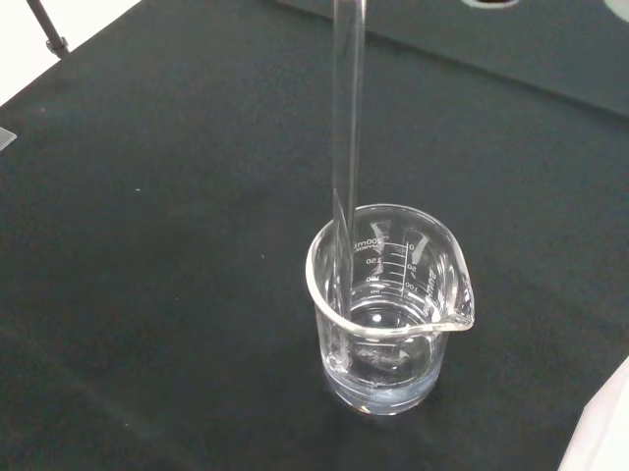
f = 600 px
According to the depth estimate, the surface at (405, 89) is 470 mm from the camera.
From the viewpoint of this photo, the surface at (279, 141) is 443 mm away.
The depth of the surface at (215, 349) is 345 mm.
